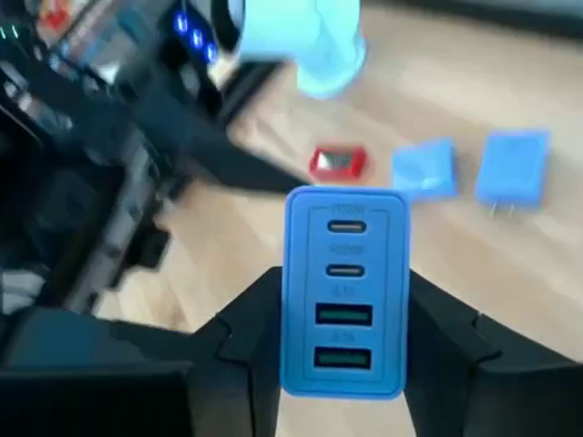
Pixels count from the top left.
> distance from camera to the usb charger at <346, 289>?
About 8.6 cm.
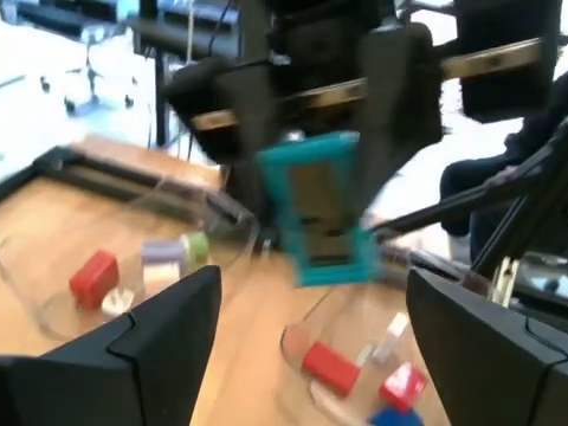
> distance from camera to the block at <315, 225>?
About 15.9 cm.
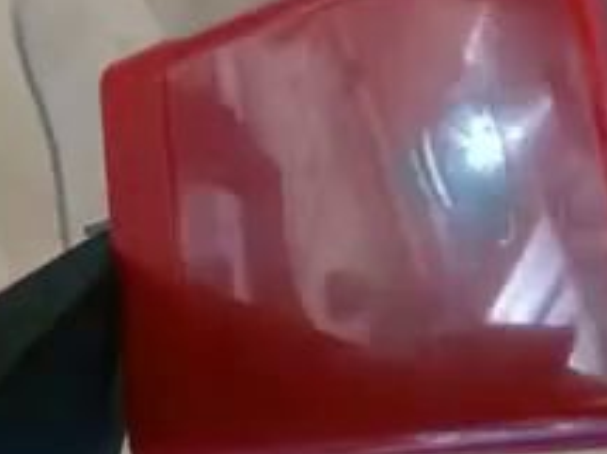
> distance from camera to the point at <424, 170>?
About 8.0 cm.
